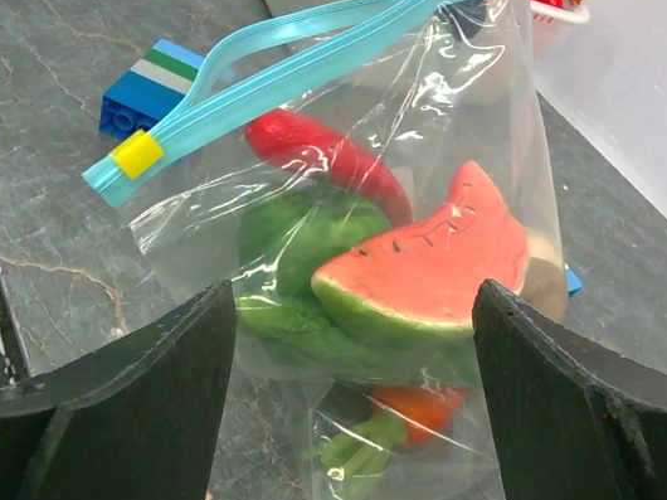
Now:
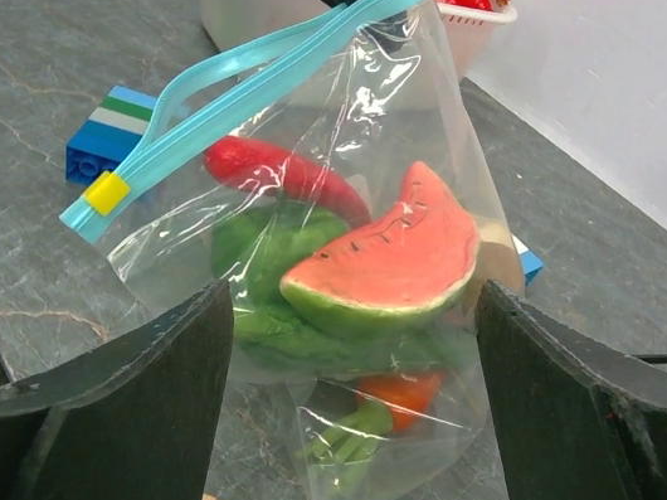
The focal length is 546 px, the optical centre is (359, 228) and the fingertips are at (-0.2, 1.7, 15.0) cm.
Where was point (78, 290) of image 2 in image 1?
[97, 248]
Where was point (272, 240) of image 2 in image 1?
[309, 229]
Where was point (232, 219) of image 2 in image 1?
[269, 200]
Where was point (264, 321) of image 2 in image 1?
[290, 317]
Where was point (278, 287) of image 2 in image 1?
[310, 282]
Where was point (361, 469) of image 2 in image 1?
[369, 483]
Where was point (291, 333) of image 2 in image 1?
[317, 333]
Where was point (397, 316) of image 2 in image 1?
[435, 331]
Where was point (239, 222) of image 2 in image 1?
[277, 204]
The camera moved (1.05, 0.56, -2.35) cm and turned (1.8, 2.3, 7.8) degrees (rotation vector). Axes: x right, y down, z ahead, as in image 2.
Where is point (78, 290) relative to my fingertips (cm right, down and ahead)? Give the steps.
Same point in image 1: (97, 248)
Lens distortion: small, but the shift is too small to rely on once the turn is undone
Depth by eye ≈ 33.5 cm
Right of the camera ≈ -17.4 cm
Down from the camera ≈ 3.8 cm
From the fingertips = (right, down, depth) - fingertips = (-17.4, 3.8, 33.5) - (-0.2, 1.7, 15.0) = (-17.2, 2.1, 18.5) cm
Between the fingers? no
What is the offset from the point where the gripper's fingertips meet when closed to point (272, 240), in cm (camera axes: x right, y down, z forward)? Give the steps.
Same point in image 1: (309, 229)
Lens distortion: small
Corrected for the turn = (309, 229) rotated by (-1.8, -2.3, -7.8) degrees = (289, 254)
Shift in x = 289 - 272 = 17 px
Pixels from centre = 289 - 359 = -70 px
Depth = (focal length · move right - pixels from centre · move ahead) / shift = (546 · 1.05 - (-70) · (-2.35)) / 17 = (573.3 - 164.5) / 17 = 408.8 / 17 = 24.0 cm
Right of the camera = (x - centre x) · depth / focal length = (272 - 359) · 24.0 / 546 = -3.8 cm
Down from the camera = (y - centre y) · depth / focal length = (240 - 228) · 24.0 / 546 = 0.5 cm
From the fingertips = (right, down, depth) - fingertips = (-3.8, 0.5, 24.0) - (-0.2, 1.7, 15.0) = (-3.6, -1.2, 9.0) cm
Between the fingers? no
